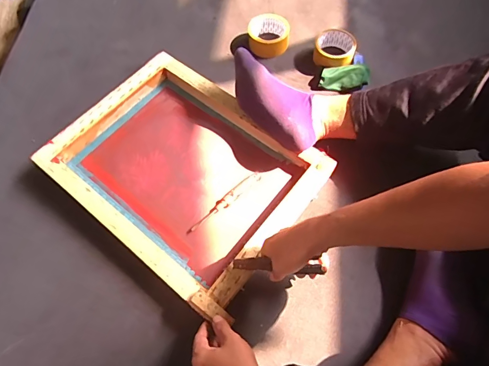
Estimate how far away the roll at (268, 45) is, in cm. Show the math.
Opposite edges: (268, 13), (268, 58)
Real size: about 10.7 cm
Size in pixels = 58 - 13 = 45 px
Focal length: about 370 px
Depth = focal length * real size / size in pixels = 370 * 10.7 / 45 = 88.0 cm
